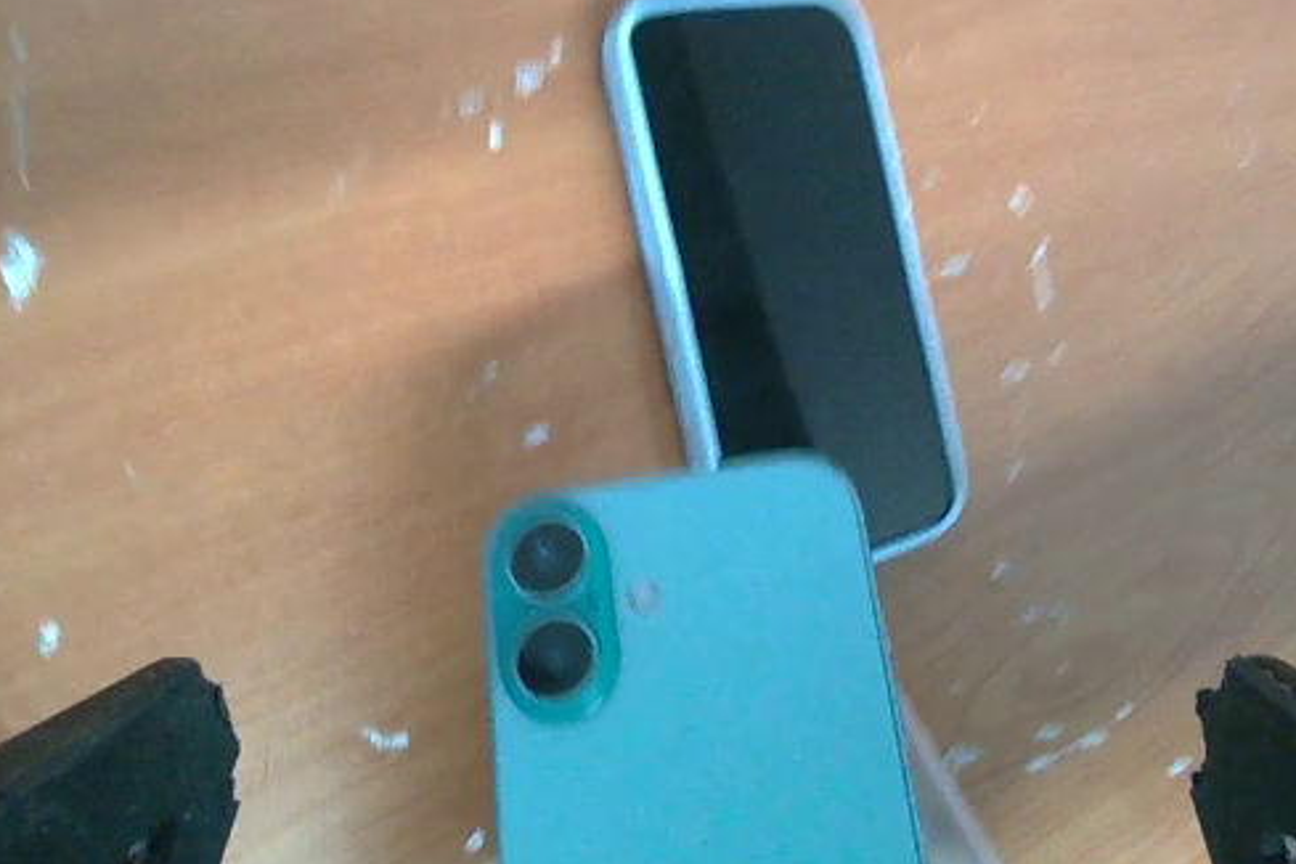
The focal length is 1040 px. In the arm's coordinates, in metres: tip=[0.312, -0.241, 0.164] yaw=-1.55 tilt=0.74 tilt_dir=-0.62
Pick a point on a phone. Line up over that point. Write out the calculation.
Phone: pixel (703, 796)
Spot straight below the gripper: (383, 587)
Offset right in the picture ≈ 0.038 m
Offset up in the picture ≈ -0.030 m
Picture right, in the arm's axes = (cos(yaw), sin(yaw)) = (cos(-1.55), sin(-1.55)) = (0.021, -1.000)
Picture up, in the arm's axes = (-sin(yaw), cos(yaw)) = (1.000, 0.021)
Move = offset right × picture right + offset up × picture up = 0.038 × (0.021, -1.000) + (-0.030) × (1.000, 0.021) = (-0.029, -0.039) m
New position = tip + move = (0.312, -0.241) + (-0.029, -0.039) = (0.283, -0.280) m
Length of the move = √((-0.029)² + (-0.039)²) = 0.049 m
Lined up already (within 0.02 m)? 0.049 ≥ 0.02, so no
